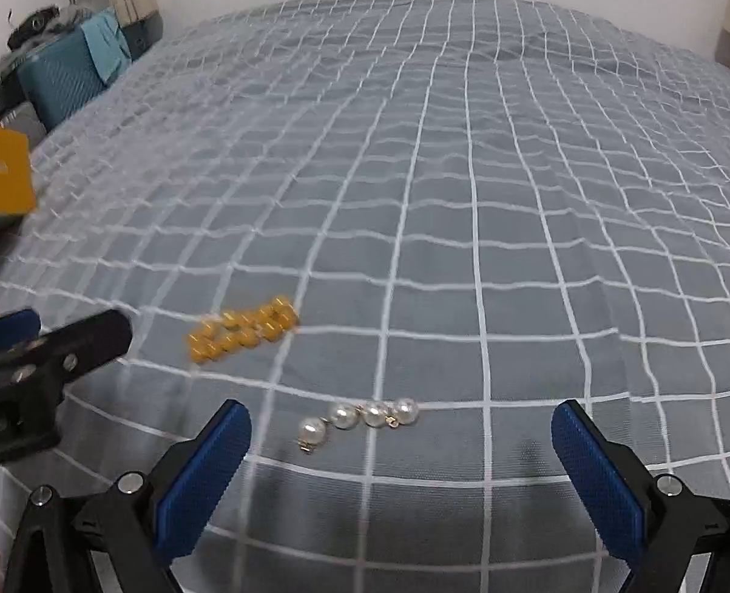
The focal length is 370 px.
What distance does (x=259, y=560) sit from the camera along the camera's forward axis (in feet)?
0.403

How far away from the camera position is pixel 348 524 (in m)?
0.132

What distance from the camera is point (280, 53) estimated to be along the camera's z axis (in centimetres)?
63.2

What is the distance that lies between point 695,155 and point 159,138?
72.6 centimetres

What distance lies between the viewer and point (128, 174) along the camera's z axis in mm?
364

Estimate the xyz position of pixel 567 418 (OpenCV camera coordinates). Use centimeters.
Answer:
(6.1, 3.7, 9.7)

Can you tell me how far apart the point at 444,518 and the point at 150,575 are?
119 millimetres

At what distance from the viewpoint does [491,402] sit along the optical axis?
15.9 cm

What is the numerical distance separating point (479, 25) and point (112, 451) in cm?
84.8

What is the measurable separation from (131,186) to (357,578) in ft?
1.307

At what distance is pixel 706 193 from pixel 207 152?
544 mm

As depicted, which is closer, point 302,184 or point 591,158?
point 302,184

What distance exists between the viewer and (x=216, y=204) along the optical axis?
28.4cm

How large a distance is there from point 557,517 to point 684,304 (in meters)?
0.164

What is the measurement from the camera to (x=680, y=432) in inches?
5.18

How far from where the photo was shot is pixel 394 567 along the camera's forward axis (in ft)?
0.392

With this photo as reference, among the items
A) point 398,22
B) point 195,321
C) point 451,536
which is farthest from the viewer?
point 398,22

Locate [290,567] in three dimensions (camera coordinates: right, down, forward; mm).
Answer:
(-34, 109, 121)

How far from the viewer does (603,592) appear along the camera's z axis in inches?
3.72

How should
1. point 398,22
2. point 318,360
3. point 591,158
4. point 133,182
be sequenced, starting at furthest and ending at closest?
point 398,22 → point 133,182 → point 591,158 → point 318,360

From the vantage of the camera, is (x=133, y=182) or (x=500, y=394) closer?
(x=500, y=394)

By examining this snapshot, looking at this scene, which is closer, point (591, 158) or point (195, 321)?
point (195, 321)

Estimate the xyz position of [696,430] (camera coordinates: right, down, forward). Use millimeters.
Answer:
(172, 71, 130)
